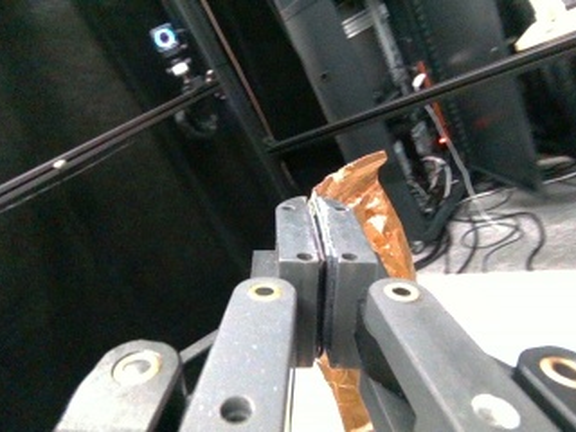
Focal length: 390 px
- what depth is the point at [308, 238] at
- 4 inches
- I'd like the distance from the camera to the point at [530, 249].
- 56 inches
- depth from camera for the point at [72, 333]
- 44 inches
